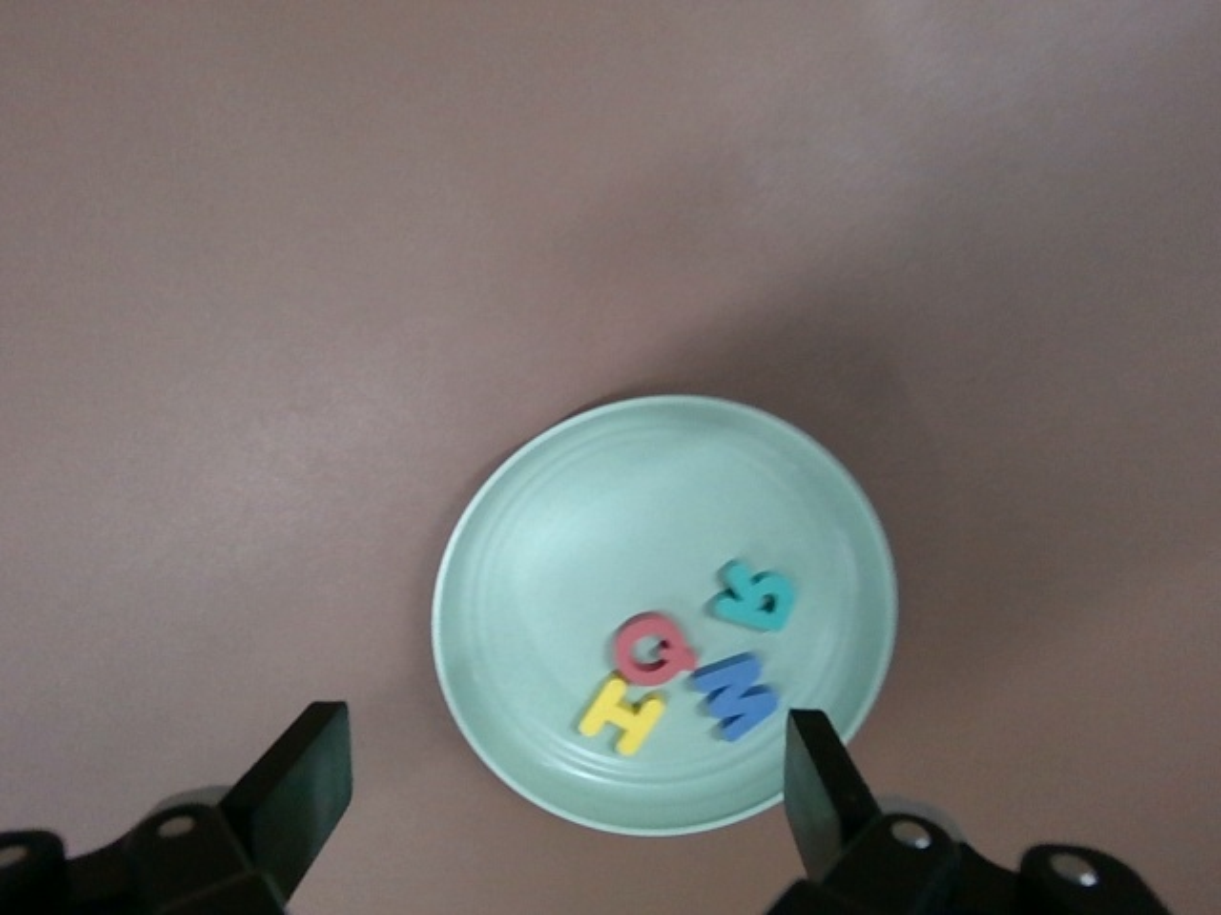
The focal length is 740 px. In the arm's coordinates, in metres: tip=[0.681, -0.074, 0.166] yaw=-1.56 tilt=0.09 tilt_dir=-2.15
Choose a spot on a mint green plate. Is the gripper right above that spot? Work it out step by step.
Mint green plate: pixel (617, 515)
Spot straight below the gripper: (564, 552)
Offset right in the picture ≈ 0.024 m
Offset up in the picture ≈ 0.016 m
Picture right, in the arm's axes = (cos(yaw), sin(yaw)) = (cos(-1.56), sin(-1.56)) = (0.011, -1.000)
Picture up, in the arm's axes = (-sin(yaw), cos(yaw)) = (1.000, 0.011)
Move = offset right × picture right + offset up × picture up = 0.024 × (0.011, -1.000) + 0.016 × (1.000, 0.011) = (0.016, -0.024) m
Target = tip + move = (0.681, -0.074) + (0.016, -0.024) = (0.697, -0.098) m
Length of the move = √(0.016² + (-0.024)²) = 0.029 m
Lined up (within 0.02 m)? 0.029 ≥ 0.02, so no
